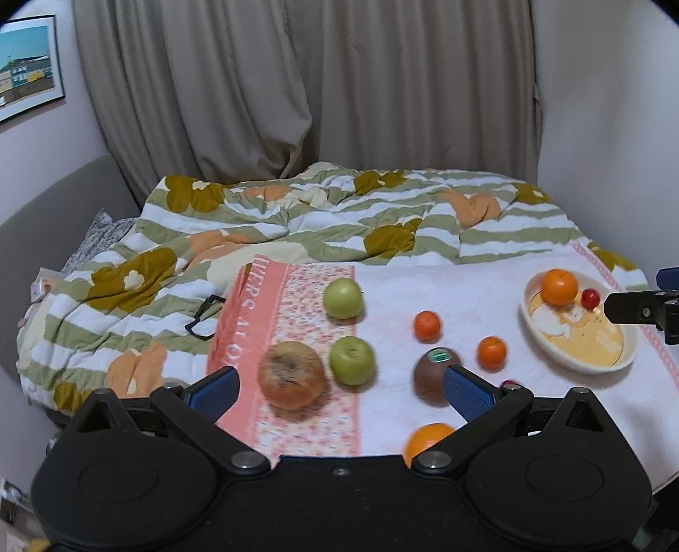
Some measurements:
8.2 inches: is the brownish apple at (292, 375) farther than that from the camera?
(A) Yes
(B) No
(A)
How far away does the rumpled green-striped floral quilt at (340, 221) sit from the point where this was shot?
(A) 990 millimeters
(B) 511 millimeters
(A)
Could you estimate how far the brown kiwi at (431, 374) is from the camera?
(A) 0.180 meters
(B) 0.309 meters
(B)
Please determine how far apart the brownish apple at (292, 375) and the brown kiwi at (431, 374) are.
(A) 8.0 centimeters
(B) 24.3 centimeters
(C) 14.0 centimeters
(C)
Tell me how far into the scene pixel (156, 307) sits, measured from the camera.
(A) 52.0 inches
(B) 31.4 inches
(B)
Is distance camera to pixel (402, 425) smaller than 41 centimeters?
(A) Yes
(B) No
(A)
